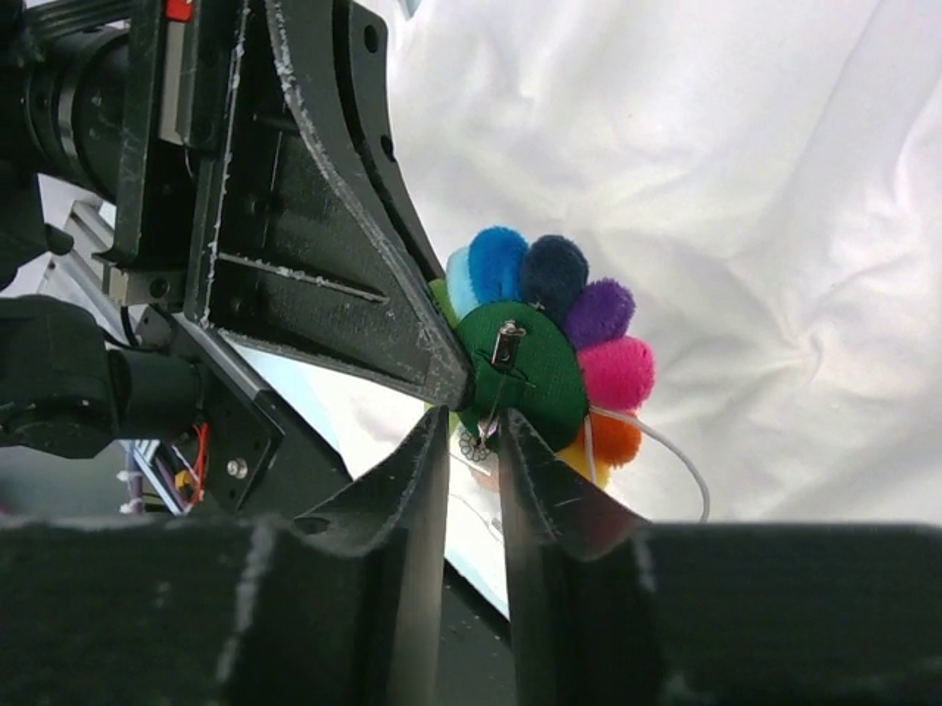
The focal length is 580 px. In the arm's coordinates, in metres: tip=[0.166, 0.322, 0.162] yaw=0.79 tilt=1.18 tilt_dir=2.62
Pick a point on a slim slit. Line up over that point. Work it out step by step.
Slim slit: pixel (474, 427)
Going straight down, the gripper lands at: (639, 447)
Offset right in the image: about -0.004 m
Offset up in the image: about -0.001 m
Image right, in the arm's axes = (cos(yaw), sin(yaw)) = (cos(0.79), sin(0.79)) = (0.704, 0.710)
Image up, in the arm's axes = (-sin(yaw), cos(yaw)) = (-0.710, 0.704)
Move = offset right * image right + offset up * image up = -0.004 * (0.704, 0.710) + (-0.001) * (-0.710, 0.704) = (-0.002, -0.004) m
Goal = tip + move = (0.166, 0.322) + (-0.002, -0.004) = (0.164, 0.318) m
Length of the move = sqrt((-0.002)^2 + (-0.004)^2) = 0.004 m
Lined up already (within 0.02 m)? 0.004 < 0.02, so yes
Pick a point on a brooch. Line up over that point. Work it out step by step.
Brooch: pixel (542, 368)
Going straight down, the gripper lands at: (639, 447)
Offset right in the image: about 0.020 m, ignoring height (the point only appears left of the landing spot because of the viewpoint)
Offset up in the image: about 0.013 m
Image right, in the arm's axes = (cos(yaw), sin(yaw)) = (cos(0.79), sin(0.79)) = (0.704, 0.710)
Image up, in the arm's axes = (-sin(yaw), cos(yaw)) = (-0.710, 0.704)
Move = offset right * image right + offset up * image up = 0.020 * (0.704, 0.710) + 0.013 * (-0.710, 0.704) = (0.005, 0.023) m
Goal = tip + move = (0.166, 0.322) + (0.005, 0.023) = (0.171, 0.345) m
Length of the move = sqrt(0.005^2 + 0.023^2) = 0.024 m
Lined up already (within 0.02 m)? 0.024 >= 0.02, so no
